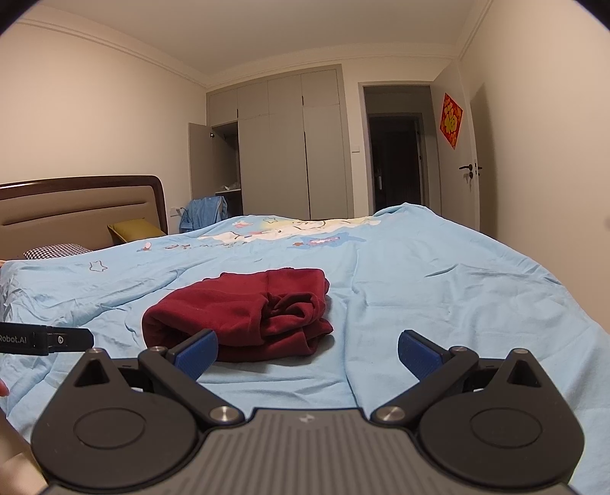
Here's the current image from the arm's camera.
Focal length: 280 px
distance from camera to pixel [266, 101]	2.96 m
pixel [361, 369] depth from viewpoint	0.28 m
pixel [362, 181] range from camera	2.99 m
